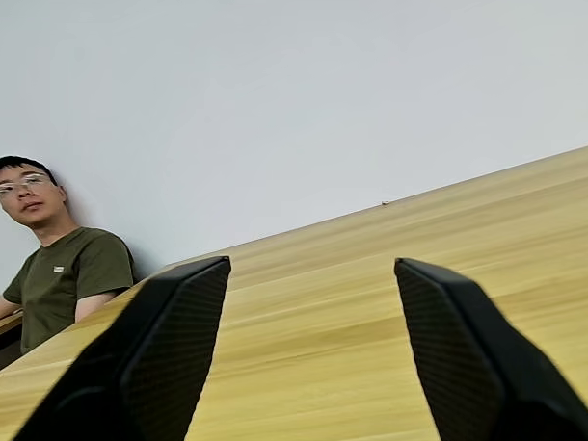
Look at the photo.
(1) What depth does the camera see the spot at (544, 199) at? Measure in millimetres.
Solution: 465 mm from the camera.
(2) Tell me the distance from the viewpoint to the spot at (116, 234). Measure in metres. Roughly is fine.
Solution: 0.91 m or so.
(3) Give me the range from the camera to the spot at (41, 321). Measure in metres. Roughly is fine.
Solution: I'd estimate 0.83 m.
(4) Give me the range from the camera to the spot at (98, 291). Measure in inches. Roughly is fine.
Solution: Close to 31 in.
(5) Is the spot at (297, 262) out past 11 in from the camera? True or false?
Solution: true
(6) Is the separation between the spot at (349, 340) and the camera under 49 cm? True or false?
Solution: true
